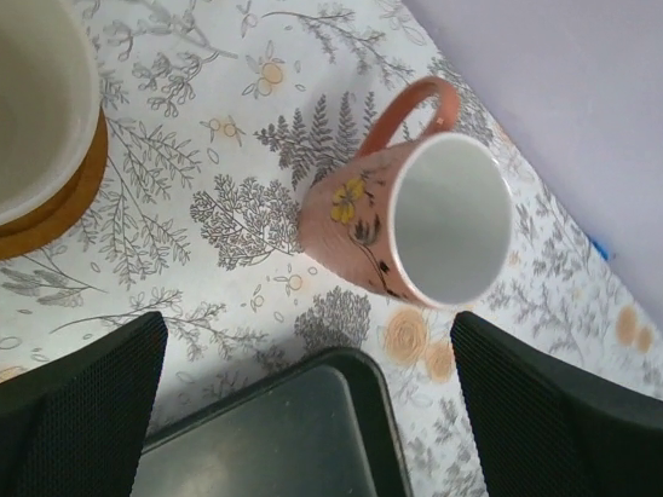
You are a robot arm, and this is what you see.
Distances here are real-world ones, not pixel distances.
(1) Find the distance between the spot at pixel (117, 426) and the spot at pixel (139, 283).
Solution: approx. 15.9 centimeters
(2) Work out how far the spot at pixel (309, 65) is from the spot at pixel (313, 275).
Solution: approx. 12.6 centimeters
(3) What's the camera depth reading for the spot at pixel (282, 313)?
Solution: approx. 30.7 centimeters
